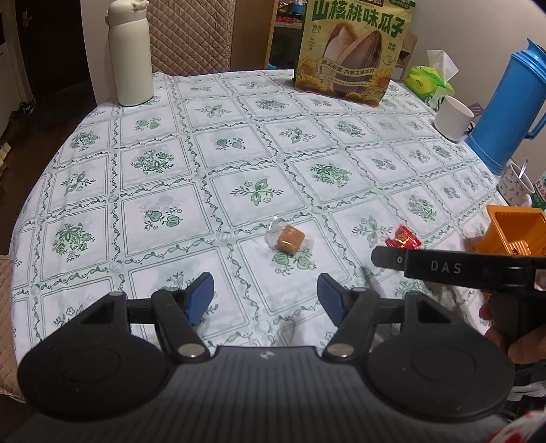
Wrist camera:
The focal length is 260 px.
The sunflower seed bag at (351, 42) doesn't move, so does the small brown sweet at (290, 239) have to travel farther from the camera or closer to the camera to get to it?
=> Farther.
Is the small brown sweet at (290, 239) slimmer than 5 cm? (Y/N)
=> Y.
vertically in the picture, does the small brown sweet at (290, 239) go down or up to reach the sunflower seed bag at (351, 42)?
=> Up.
